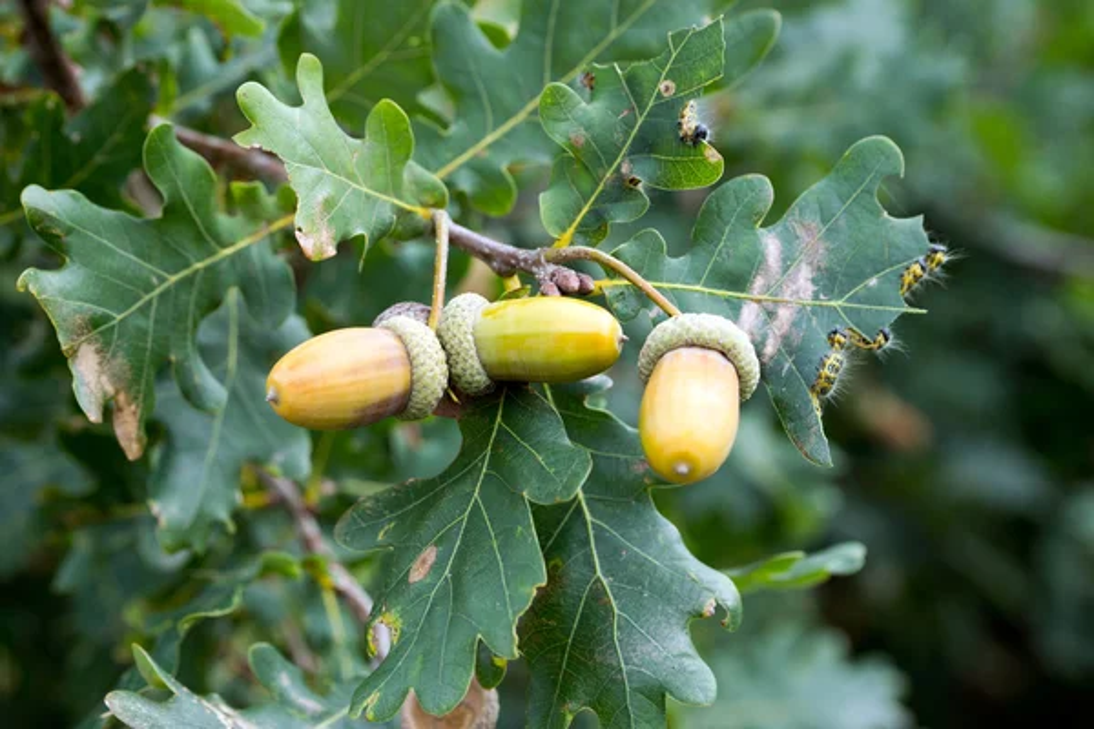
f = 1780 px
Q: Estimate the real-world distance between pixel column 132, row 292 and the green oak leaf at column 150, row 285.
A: 0.4 cm.
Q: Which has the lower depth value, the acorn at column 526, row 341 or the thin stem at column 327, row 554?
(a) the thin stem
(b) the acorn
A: (b)
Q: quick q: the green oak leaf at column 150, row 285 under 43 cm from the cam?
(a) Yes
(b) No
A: (a)
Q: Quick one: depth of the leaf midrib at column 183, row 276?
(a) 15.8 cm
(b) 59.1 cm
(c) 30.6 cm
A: (c)
